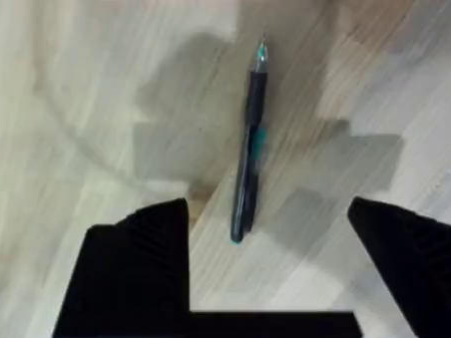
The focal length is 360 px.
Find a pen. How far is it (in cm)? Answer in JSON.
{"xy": [245, 193], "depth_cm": 26.7}
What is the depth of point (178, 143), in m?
0.260
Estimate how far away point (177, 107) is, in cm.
25.0
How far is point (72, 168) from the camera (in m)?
0.275
